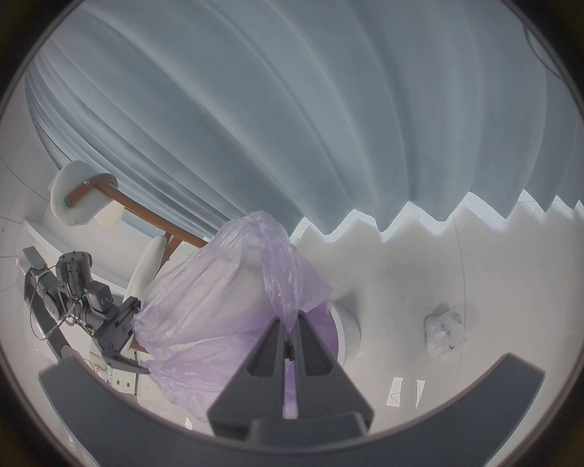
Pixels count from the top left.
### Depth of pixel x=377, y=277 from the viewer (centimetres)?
Around 40.2cm

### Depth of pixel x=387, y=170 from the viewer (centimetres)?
Around 30.6cm

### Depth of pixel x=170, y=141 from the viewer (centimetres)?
Around 29.6cm

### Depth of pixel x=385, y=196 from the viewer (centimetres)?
Around 36.2cm

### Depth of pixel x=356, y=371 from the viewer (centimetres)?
Around 30.3cm

